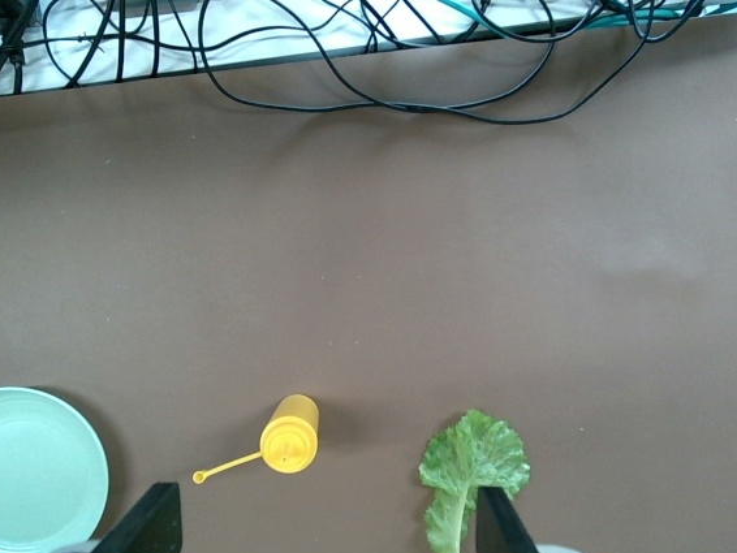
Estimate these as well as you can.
Tell me whether the jaws would still fall short of the lettuce leaf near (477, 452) once pushed 90 centimetres along their axis. Write 1 for yes and 0 for no.
0
Which way must you shift to be aligned with the lettuce leaf: left or right?
Right
I need the distance between the fingertips and the yellow squeeze bottle.
25.6 centimetres
